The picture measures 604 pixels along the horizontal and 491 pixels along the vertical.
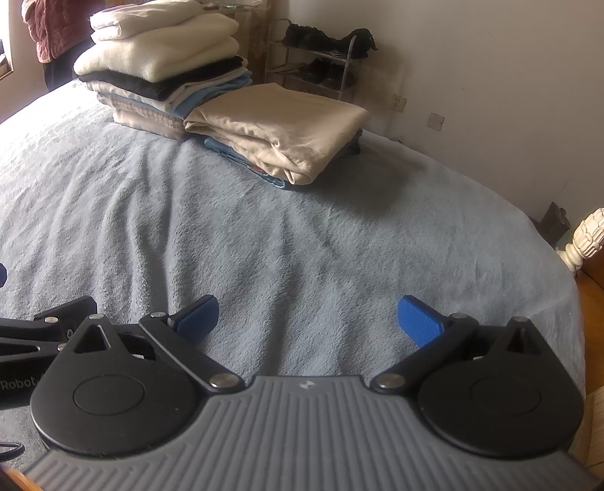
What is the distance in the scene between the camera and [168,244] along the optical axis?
26.9 centimetres

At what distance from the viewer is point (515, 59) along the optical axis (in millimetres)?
1026

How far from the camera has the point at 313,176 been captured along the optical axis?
0.949 feet

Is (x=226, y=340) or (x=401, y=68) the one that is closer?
(x=226, y=340)

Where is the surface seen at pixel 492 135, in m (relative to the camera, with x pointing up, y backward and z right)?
(0.644, -1.403, 1.157)

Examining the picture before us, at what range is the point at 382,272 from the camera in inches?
10.26

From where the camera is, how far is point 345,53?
1.259m

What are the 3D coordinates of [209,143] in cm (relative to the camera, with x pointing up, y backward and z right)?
(13.9, -37.9, -14.4)

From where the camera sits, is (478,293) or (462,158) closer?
(478,293)

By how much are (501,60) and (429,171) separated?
1450 millimetres

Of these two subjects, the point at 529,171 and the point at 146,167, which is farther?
the point at 529,171

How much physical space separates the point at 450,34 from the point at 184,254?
1.751m

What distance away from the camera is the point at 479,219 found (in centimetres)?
33.5

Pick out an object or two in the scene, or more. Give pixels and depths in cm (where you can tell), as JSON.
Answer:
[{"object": "cream bedpost", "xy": [583, 241]}, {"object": "shoe rack", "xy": [321, 64], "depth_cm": 138.3}, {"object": "grey-blue bedspread", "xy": [302, 246], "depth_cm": 27.9}, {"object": "folded beige garment", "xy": [279, 125], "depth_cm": 32.9}]

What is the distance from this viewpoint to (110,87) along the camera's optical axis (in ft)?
1.151

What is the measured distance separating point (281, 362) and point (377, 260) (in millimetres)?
137

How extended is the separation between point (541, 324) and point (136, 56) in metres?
0.611

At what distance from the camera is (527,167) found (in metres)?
1.378
